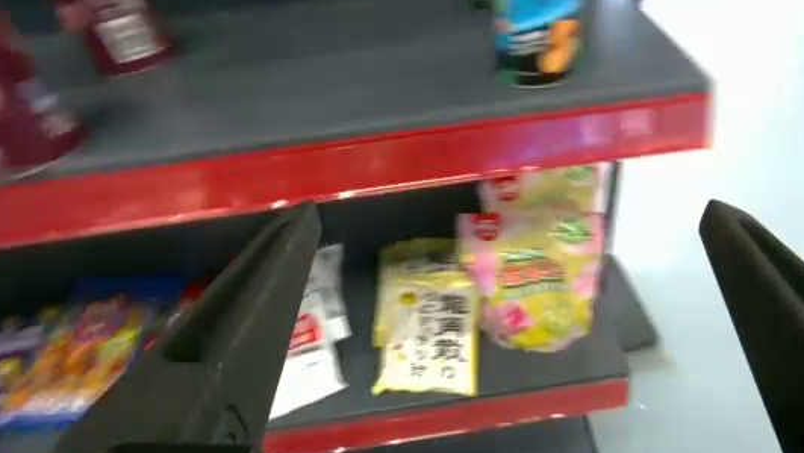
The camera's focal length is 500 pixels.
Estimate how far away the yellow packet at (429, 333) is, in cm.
69.0
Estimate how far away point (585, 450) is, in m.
0.997
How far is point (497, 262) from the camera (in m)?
0.616
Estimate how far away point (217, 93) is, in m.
0.404
